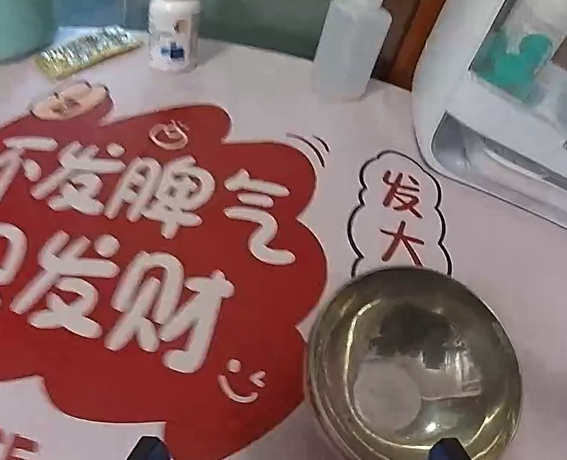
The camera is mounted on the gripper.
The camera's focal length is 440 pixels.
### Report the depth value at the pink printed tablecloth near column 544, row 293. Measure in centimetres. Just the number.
33.9

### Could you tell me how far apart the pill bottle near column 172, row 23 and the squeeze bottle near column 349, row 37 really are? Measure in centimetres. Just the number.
17.0

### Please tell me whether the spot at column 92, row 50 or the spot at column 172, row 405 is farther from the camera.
spot at column 92, row 50

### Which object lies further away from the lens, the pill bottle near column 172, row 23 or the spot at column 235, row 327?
pill bottle near column 172, row 23

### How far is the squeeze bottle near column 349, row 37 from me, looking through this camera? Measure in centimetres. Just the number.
39.6

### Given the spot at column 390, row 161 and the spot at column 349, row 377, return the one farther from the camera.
spot at column 390, row 161

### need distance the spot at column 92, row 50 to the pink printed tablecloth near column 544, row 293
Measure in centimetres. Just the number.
53.4

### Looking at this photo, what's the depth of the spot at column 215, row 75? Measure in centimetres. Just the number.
44.2

